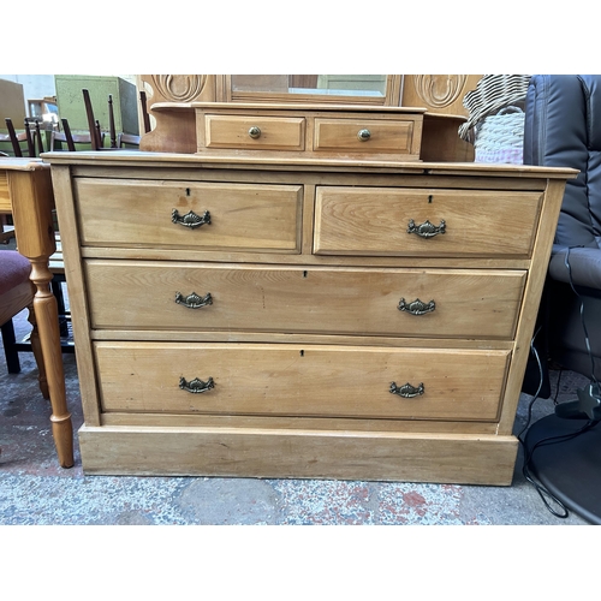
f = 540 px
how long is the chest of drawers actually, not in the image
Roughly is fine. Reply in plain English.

3 ft end to end.

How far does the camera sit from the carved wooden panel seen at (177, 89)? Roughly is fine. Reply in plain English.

The camera is 5 ft from the carved wooden panel seen at (177, 89).

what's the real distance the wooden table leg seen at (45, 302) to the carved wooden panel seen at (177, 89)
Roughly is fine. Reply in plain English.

About 2 ft apart.

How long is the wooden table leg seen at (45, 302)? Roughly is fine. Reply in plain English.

Around 2 ft long.

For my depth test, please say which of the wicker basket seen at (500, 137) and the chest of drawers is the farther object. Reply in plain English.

The wicker basket is farther.

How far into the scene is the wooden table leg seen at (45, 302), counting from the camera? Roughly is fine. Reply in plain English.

Maybe 4 ft.

